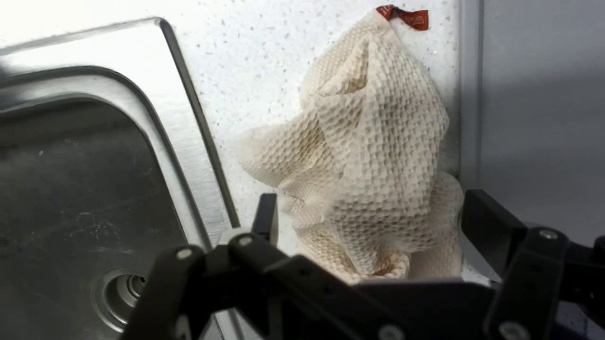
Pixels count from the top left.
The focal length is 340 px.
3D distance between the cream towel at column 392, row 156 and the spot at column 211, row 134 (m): 0.147
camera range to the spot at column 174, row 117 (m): 0.261
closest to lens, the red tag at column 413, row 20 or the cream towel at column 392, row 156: cream towel
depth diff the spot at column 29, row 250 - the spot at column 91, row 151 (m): 0.065
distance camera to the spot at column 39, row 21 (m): 0.244
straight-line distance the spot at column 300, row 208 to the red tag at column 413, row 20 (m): 0.159
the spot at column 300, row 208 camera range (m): 0.278
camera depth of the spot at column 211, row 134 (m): 0.267
